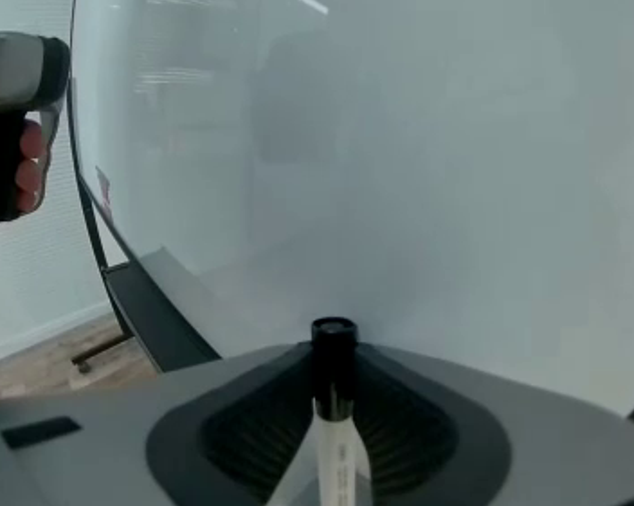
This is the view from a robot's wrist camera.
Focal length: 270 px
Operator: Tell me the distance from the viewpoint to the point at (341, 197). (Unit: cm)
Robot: 10
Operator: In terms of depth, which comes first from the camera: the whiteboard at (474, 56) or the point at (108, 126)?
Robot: whiteboard at (474, 56)
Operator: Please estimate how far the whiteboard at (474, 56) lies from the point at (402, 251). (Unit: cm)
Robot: 7
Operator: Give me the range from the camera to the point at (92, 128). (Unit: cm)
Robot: 39
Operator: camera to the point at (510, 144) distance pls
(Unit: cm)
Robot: 6
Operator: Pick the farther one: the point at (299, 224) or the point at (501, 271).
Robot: point at (299, 224)
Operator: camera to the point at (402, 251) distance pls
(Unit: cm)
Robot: 10
